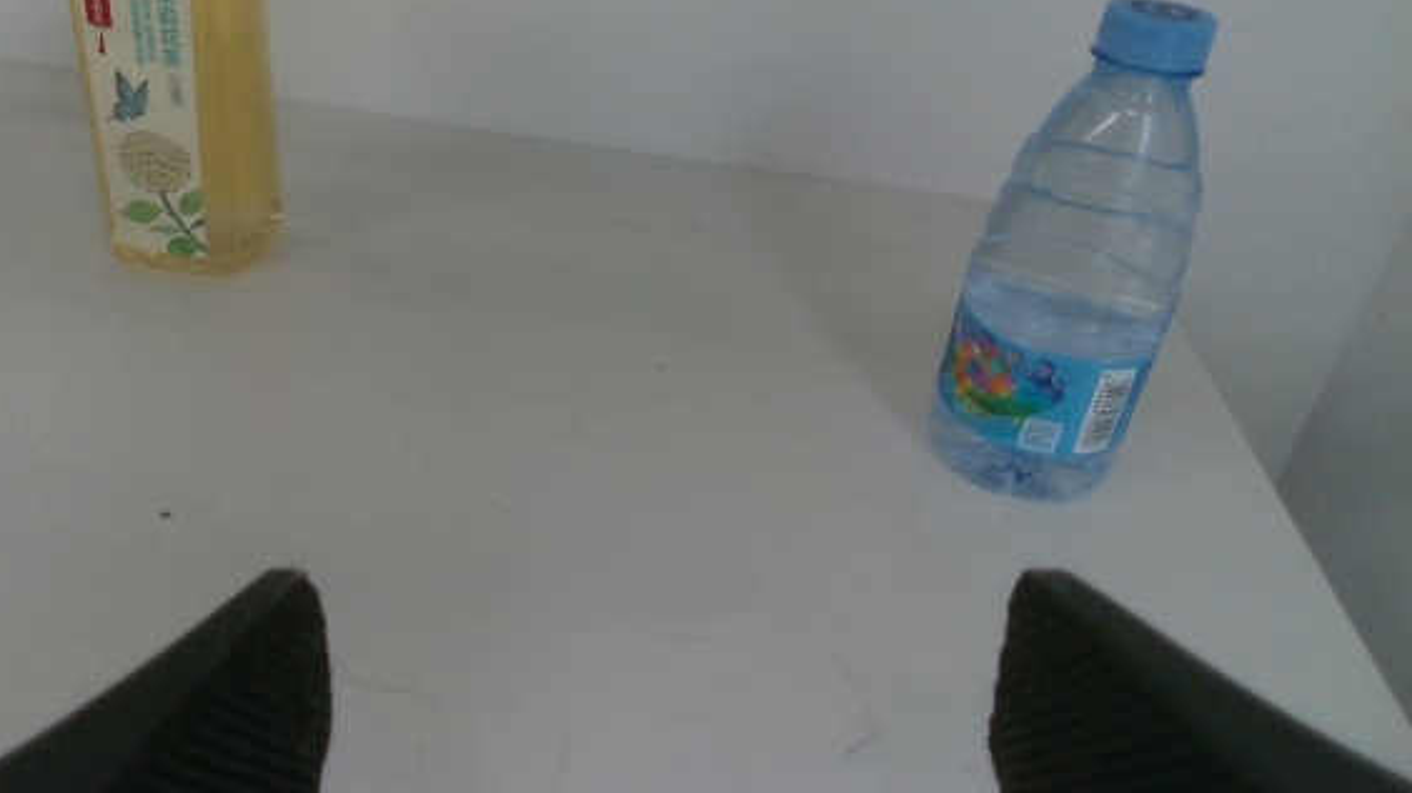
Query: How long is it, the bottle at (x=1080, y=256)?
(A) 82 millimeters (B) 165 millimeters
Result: (B) 165 millimeters
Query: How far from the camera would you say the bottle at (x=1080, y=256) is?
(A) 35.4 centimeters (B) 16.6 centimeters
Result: (A) 35.4 centimeters
